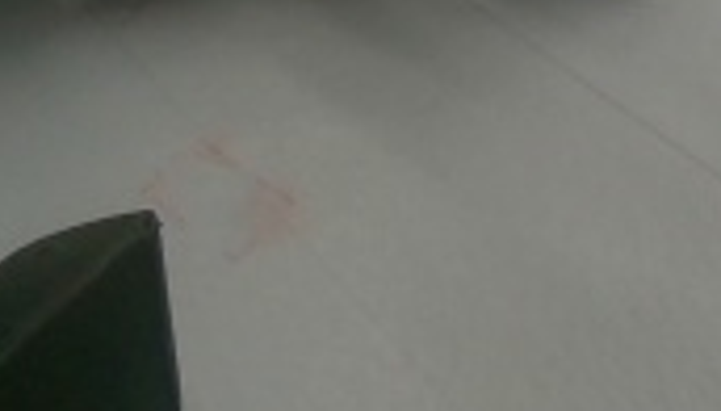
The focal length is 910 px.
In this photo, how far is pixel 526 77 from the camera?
0.886 ft

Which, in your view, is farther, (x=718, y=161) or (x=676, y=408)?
(x=718, y=161)

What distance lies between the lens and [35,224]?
287mm

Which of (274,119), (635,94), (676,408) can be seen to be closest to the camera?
(676,408)

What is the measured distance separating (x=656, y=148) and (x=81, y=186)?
170 mm

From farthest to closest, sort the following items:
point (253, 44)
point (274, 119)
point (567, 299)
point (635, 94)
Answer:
point (253, 44)
point (274, 119)
point (635, 94)
point (567, 299)

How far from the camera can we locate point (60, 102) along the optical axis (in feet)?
1.04

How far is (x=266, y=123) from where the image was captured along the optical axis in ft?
0.94

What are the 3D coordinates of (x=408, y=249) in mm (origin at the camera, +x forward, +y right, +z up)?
(245, 14, -12)

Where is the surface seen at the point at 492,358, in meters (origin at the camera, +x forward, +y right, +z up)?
(0.220, 0.033, -0.037)

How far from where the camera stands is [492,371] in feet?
0.72

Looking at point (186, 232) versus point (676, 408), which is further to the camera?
point (186, 232)

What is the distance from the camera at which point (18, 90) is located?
325 millimetres

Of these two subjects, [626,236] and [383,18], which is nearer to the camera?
[626,236]

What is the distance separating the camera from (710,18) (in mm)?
264

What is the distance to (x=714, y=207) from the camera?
8.90 inches

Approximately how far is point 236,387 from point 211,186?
2.62 inches

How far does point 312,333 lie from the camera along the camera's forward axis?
0.24m

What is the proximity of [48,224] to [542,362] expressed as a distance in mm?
153

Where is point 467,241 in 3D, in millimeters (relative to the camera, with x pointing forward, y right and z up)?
(242, 29, -9)

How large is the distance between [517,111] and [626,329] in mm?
78

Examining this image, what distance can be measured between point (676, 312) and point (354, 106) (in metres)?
0.12

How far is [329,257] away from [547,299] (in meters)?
0.06
